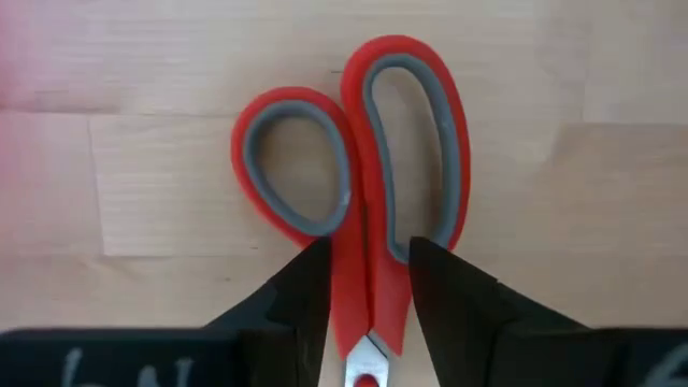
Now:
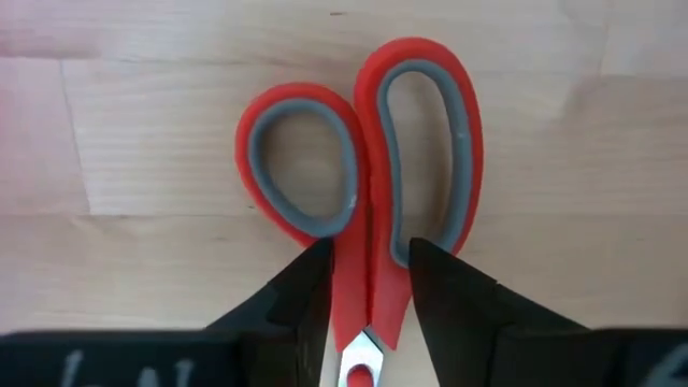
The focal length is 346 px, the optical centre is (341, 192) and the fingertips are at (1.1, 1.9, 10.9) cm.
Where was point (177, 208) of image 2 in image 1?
[186, 248]
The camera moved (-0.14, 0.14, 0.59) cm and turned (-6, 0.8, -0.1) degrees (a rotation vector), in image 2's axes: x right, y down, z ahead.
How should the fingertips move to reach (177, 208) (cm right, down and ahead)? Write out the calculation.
In image 1: (186, 248)
Lens distortion: small
Corrected for the turn = (186, 248) rotated by (6, -0.8, 0.1) degrees = (182, 211)
Disparity in x = 182 - 177 = 5 px, too small to triangulate
Depth ≈ 10.2 cm
Right of the camera = (x - centre x) * depth / focal length = (177 - 341) * 10.2 / 346 = -4.8 cm
Down from the camera = (y - centre y) * depth / focal length = (208 - 192) * 10.2 / 346 = 0.5 cm
From the fingertips = (right, down, depth) - fingertips = (-4.8, 0.5, 10.2) - (1.1, 1.9, 10.9) = (-5.9, -1.4, -0.7) cm
Is that point where the fingertips would close? no
